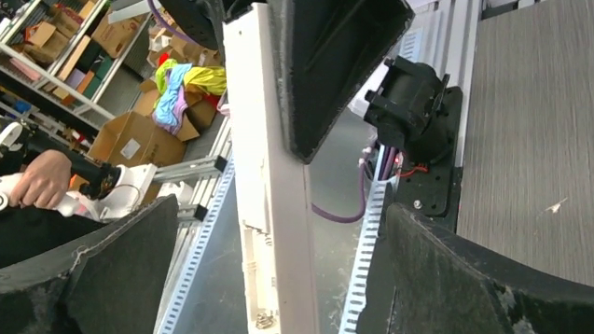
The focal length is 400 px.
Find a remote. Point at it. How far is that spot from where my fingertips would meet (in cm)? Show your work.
Where the fingertips would meet: pixel (280, 205), depth: about 14.9 cm
Remote: pixel (273, 233), depth: about 16.2 cm
Forward = object depth - fingertip depth = 16.2 - 14.9 = 1.3 cm
Right of the fingertips: about -0.3 cm
Down from the fingertips: about 1.3 cm
Total distance = sqrt(forward^2 + right^2 + down^2) = sqrt(1.3^2 + (-0.3)^2 + 1.3^2) = 1.9 cm
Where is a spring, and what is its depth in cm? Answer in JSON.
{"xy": [262, 317], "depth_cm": 17.7}
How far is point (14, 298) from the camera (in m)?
0.061
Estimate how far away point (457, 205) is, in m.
0.486
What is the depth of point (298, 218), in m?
0.168
